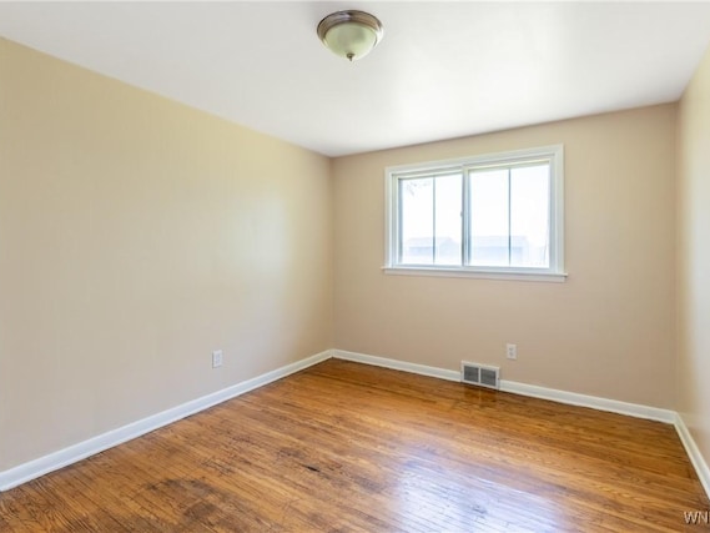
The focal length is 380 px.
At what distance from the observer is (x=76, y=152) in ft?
7.23

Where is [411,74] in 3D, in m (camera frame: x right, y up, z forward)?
(0.33, 1.13, 2.25)

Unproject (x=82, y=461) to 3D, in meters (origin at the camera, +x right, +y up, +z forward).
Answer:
(-1.56, -1.12, 2.21)

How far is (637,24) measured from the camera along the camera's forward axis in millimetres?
1744

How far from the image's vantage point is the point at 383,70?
222 cm

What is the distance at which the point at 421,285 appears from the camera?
376 cm

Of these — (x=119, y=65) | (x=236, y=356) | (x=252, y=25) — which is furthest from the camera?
(x=236, y=356)

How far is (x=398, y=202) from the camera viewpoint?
13.0 feet

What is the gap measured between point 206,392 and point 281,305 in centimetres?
103

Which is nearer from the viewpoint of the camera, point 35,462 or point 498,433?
point 35,462

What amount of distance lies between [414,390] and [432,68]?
2.50m

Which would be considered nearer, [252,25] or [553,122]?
[252,25]

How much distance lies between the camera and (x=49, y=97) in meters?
2.08

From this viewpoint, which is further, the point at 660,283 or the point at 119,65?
the point at 660,283

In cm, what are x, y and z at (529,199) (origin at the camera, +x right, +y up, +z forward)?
(149, 57, 324)

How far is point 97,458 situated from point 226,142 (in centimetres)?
232

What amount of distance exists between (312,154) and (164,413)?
274cm

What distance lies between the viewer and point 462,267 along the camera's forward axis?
353 centimetres

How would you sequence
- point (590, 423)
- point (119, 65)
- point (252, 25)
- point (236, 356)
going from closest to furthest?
point (252, 25) → point (119, 65) → point (590, 423) → point (236, 356)

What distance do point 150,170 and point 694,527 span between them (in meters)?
3.48

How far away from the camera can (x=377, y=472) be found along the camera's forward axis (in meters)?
2.09

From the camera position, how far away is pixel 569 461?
217 cm

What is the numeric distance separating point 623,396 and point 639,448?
60 cm
